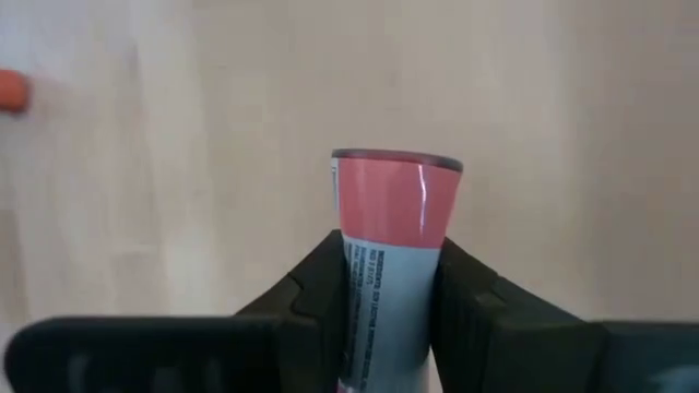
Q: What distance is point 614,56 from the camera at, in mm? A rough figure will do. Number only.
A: 140
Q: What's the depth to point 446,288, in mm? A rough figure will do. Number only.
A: 81
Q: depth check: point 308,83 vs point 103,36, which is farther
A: point 103,36
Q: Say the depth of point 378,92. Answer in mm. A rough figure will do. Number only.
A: 173
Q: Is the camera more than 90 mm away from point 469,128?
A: yes
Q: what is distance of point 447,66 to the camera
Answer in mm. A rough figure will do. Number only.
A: 162
